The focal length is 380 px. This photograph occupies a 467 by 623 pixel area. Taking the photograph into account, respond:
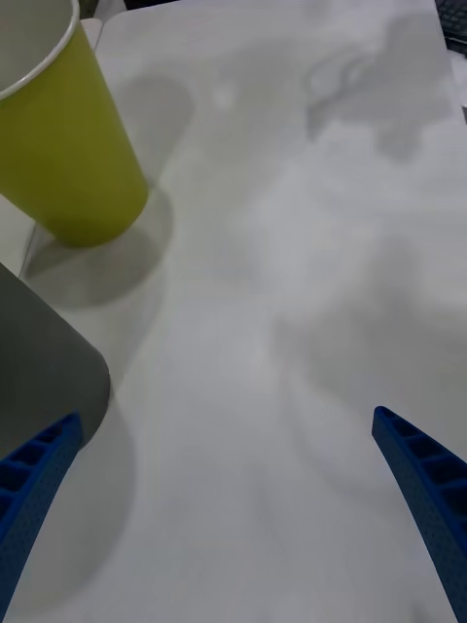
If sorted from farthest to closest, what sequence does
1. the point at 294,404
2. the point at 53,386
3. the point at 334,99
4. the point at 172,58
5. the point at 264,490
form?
the point at 172,58 > the point at 334,99 > the point at 294,404 > the point at 264,490 > the point at 53,386

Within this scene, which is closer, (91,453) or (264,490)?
(264,490)

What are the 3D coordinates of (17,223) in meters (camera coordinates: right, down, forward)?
(-0.325, -0.137, 0.575)

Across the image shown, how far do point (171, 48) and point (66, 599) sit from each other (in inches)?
32.13

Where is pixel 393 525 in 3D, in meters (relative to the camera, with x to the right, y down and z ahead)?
(0.139, 0.182, 0.326)

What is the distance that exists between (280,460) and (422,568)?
14.0 centimetres

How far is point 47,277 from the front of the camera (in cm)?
51.9

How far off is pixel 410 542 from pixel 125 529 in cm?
25.9

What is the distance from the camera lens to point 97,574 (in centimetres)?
35.8

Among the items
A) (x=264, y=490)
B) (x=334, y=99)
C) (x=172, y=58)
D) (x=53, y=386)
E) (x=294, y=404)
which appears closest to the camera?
(x=53, y=386)

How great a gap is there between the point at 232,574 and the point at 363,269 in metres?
0.332

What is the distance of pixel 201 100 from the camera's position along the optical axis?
0.605 meters

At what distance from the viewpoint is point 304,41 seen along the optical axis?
0.615m

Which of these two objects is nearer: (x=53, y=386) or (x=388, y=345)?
(x=53, y=386)

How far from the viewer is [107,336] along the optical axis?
1.516ft

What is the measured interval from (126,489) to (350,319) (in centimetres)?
29.0

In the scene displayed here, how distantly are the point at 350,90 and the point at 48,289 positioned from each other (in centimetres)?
51.1

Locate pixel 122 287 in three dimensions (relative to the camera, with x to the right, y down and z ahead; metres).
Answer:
(-0.141, -0.033, 0.488)

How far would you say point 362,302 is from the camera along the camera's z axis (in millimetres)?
414

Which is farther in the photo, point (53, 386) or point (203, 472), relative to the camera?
point (203, 472)

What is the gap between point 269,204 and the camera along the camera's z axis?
1.621ft

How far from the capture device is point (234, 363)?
1.362 ft

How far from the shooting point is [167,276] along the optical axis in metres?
0.480
